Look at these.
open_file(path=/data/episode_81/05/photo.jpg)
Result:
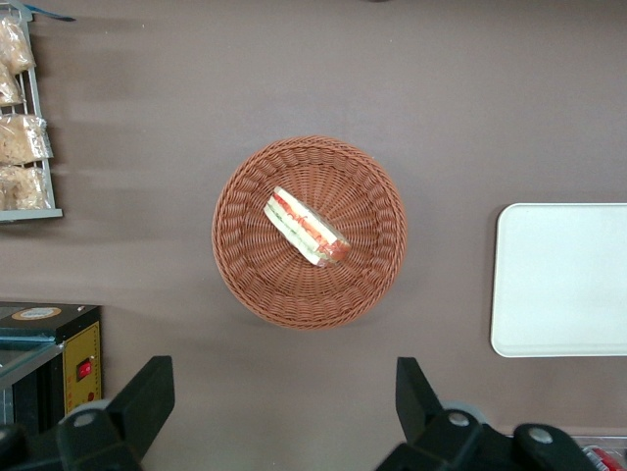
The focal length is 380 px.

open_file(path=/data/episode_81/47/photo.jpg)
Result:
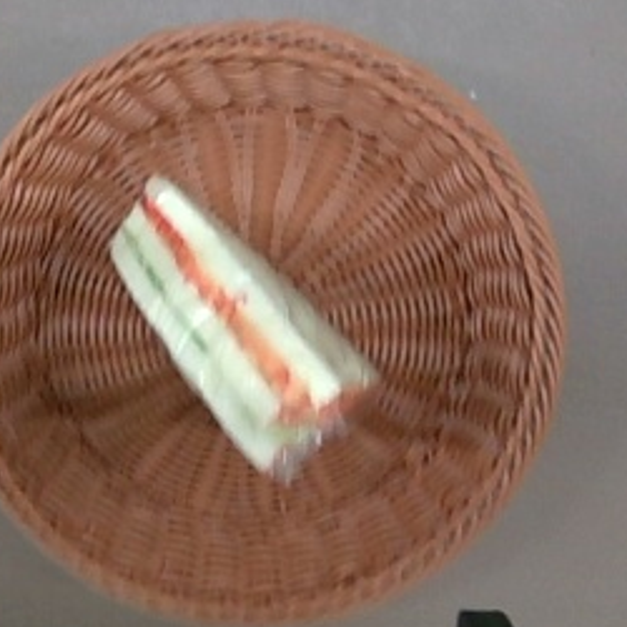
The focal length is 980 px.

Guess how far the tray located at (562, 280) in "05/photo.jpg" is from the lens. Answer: approximately 25.4 inches
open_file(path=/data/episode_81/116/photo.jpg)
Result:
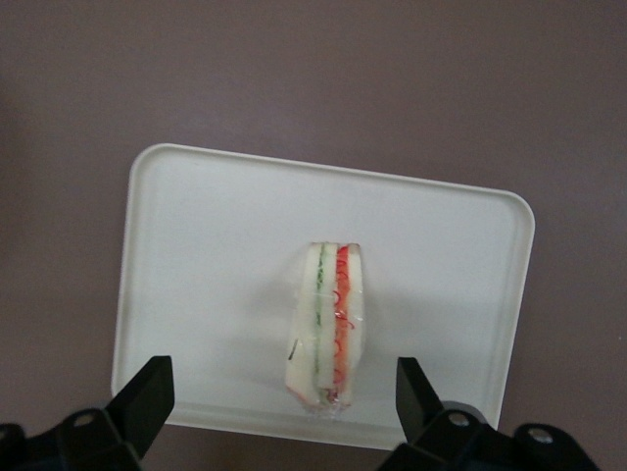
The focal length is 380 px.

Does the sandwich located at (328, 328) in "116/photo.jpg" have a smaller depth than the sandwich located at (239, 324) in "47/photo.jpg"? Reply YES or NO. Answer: YES
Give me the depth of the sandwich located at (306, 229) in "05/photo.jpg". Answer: approximately 20.6 inches
